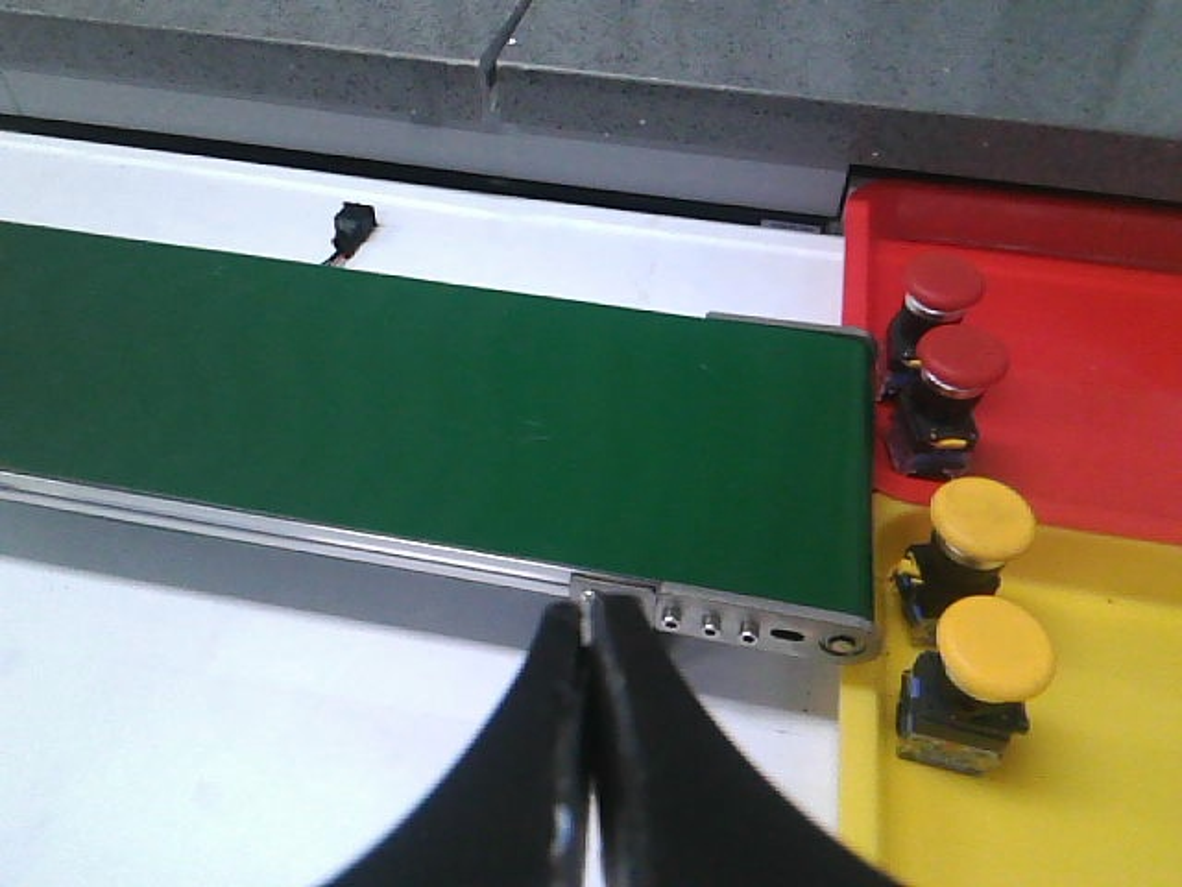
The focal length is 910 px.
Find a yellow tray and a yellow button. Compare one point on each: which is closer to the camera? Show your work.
Yellow tray: at (1077, 808), depth ≈ 34.0 cm
Yellow button: at (994, 647), depth ≈ 30.3 cm
Compare the depths: 30.3 < 34.0
Closer: yellow button
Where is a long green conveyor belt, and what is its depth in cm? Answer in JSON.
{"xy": [604, 442], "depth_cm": 37.9}
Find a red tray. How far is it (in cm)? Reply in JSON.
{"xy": [1081, 425], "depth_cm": 46.8}
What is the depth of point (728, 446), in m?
0.376
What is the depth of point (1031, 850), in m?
0.330
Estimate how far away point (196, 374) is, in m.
0.407
